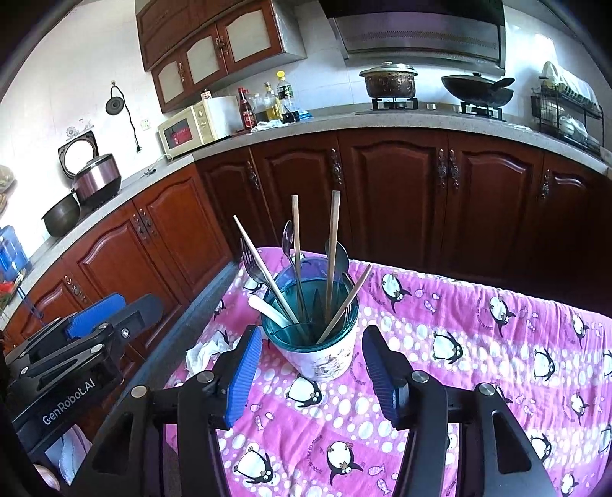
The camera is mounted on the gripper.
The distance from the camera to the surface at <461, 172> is 649mm.
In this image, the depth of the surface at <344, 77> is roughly 981mm.
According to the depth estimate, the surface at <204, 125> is 1107mm from the camera.
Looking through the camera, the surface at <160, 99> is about 1127mm away.
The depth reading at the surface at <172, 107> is 1185mm.
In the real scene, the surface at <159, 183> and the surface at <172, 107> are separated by 844mm, point to point.
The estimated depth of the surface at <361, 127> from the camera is 692mm.
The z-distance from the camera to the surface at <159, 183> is 921mm.
